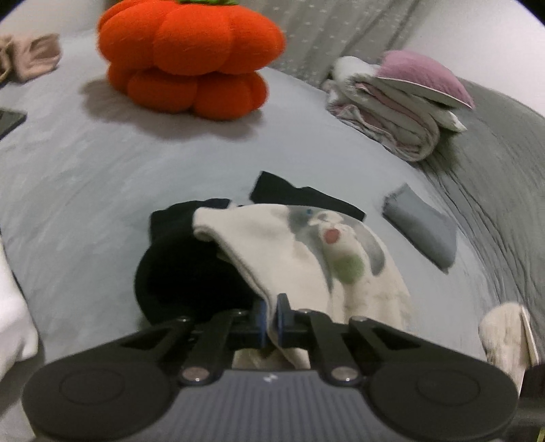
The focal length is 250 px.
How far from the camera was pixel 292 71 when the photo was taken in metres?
1.790

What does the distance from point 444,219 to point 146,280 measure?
1.919 ft

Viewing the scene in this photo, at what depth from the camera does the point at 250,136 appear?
0.439 metres

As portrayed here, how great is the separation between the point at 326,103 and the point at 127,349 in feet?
3.766

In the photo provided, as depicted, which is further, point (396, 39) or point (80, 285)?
point (396, 39)

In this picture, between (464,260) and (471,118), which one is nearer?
(464,260)

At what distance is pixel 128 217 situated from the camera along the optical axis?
21.8cm

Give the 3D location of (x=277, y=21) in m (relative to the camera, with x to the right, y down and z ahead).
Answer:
(0.050, -1.747, 1.467)

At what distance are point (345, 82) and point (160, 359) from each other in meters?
0.990

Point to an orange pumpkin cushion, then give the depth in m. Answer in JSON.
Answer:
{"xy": [191, 57], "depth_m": 0.278}

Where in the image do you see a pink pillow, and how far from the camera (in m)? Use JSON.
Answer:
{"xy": [423, 73], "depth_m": 0.631}

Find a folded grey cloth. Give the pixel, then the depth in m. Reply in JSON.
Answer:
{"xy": [422, 224], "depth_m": 0.439}

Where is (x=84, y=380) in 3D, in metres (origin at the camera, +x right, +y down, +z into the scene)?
(-0.050, 0.038, 0.048)

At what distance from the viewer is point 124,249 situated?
0.643ft

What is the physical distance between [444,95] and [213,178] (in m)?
0.867

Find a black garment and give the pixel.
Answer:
(191, 272)

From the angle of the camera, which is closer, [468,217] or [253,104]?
[253,104]

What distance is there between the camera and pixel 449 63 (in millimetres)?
1061

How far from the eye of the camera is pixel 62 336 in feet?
0.414

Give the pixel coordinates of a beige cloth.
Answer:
(30, 57)

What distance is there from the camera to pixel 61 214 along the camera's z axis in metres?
0.180

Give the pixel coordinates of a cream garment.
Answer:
(306,258)

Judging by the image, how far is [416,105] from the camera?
765 millimetres
